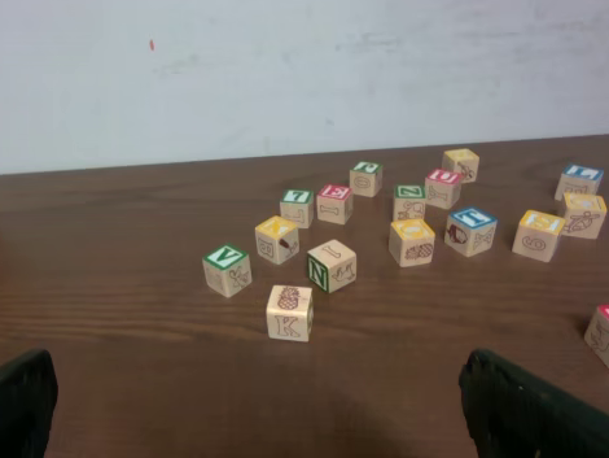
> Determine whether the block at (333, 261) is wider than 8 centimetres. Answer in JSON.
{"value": false}
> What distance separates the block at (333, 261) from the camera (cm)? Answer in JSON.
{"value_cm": 34.3}
